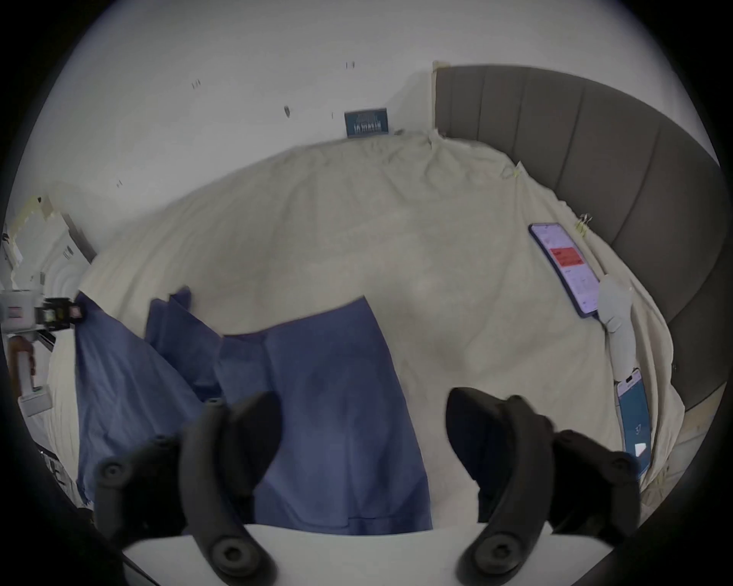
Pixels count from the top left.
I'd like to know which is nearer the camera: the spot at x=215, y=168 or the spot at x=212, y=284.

The spot at x=212, y=284

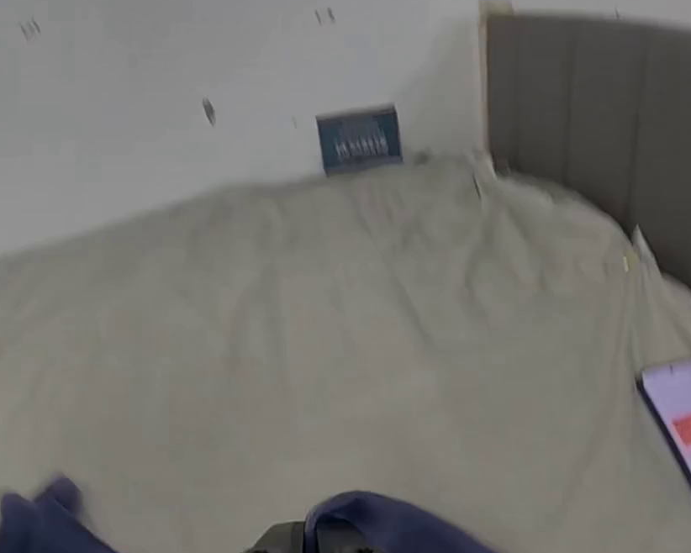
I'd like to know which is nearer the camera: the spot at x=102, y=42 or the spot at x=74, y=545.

The spot at x=74, y=545

